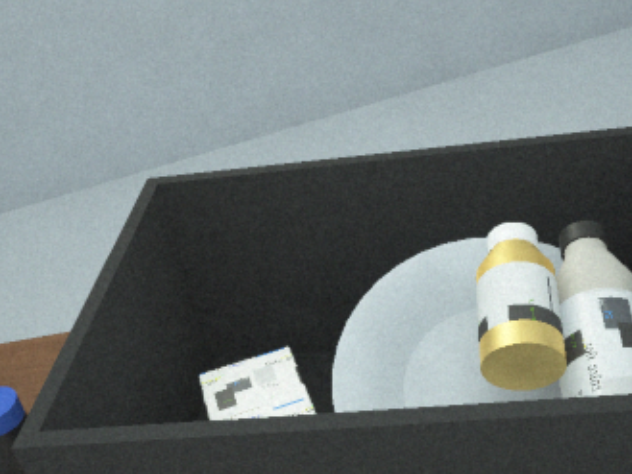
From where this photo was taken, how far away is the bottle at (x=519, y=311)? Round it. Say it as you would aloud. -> Eighteen inches.
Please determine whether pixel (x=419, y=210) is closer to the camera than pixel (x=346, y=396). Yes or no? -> No.
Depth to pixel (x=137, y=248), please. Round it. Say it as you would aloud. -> Twenty-two inches.
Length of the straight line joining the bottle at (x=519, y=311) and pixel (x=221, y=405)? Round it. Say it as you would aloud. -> Eight inches.
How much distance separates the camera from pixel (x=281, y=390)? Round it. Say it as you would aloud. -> Twenty-one inches.
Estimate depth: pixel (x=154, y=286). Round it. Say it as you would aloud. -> Twenty-three inches.
